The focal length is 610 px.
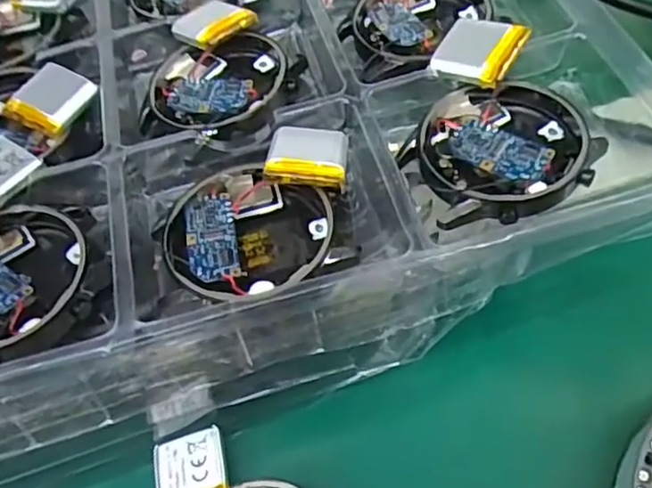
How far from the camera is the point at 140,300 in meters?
0.161

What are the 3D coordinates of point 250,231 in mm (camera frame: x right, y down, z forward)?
(-21, -3, 169)

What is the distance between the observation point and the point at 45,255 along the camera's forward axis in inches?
6.80

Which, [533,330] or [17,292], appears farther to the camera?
[533,330]

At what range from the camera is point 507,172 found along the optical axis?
161mm

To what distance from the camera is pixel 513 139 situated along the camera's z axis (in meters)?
0.165

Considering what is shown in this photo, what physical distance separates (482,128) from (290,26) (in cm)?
8.8

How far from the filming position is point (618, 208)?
16.4 centimetres

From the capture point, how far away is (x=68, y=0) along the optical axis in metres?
0.224

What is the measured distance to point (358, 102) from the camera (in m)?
0.174

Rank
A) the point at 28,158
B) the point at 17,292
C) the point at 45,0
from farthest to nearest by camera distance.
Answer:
the point at 45,0
the point at 28,158
the point at 17,292

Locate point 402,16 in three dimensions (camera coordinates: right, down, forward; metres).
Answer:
(0.025, -0.074, 0.198)

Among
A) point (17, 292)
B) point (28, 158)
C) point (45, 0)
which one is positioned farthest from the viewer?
point (45, 0)

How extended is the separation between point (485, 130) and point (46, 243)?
128 mm

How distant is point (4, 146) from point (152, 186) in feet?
0.141

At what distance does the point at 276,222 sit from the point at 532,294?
9.9cm

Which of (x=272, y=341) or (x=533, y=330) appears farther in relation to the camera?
(x=533, y=330)

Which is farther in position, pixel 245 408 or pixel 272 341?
pixel 245 408

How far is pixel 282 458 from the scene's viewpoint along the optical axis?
192 millimetres

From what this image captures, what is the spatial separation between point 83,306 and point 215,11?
0.111 m

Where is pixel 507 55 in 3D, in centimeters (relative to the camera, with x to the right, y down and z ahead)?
(5.1, -5.3, 17.2)

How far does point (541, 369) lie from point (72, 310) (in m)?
0.147

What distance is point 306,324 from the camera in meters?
0.164
